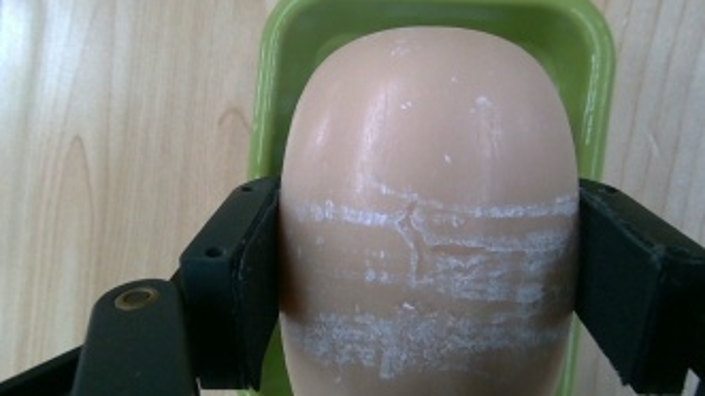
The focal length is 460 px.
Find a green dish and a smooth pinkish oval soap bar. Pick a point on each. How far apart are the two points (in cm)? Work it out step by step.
Green dish: pixel (339, 7), depth ≈ 12.2 cm
Smooth pinkish oval soap bar: pixel (429, 182), depth ≈ 7.0 cm
Offset across the image ≈ 5.2 cm
Depth offset = 12.2 - 7.0 = 5.2 cm
Distance = sqrt(offset across the image^2 + depth offset^2) = sqrt(5.2^2 + 5.2^2) = 7.4 cm
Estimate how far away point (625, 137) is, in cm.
14.2
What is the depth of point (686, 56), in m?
0.14
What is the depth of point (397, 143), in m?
0.07
